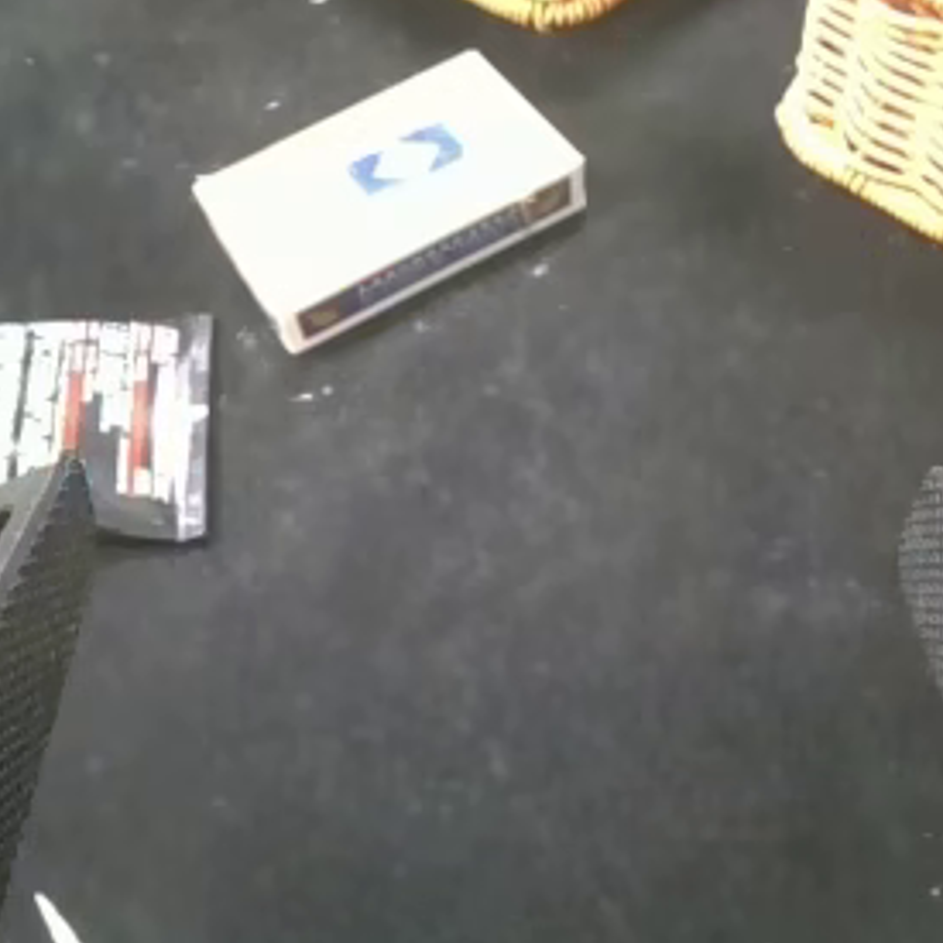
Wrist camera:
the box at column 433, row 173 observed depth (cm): 31.2
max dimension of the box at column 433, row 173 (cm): 9.5
